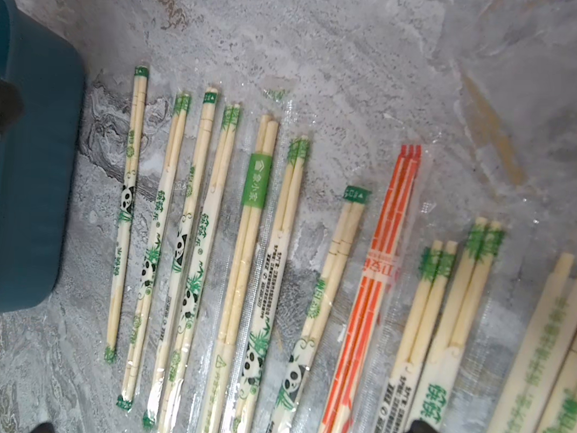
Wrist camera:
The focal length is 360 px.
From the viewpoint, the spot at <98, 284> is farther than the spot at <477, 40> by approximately 9.7 cm.
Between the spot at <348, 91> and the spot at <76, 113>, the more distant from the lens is the spot at <76, 113>.
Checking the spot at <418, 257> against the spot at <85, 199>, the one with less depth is the spot at <418, 257>.
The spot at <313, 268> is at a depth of 18.6 cm.
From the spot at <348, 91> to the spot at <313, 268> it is 8.3 cm.
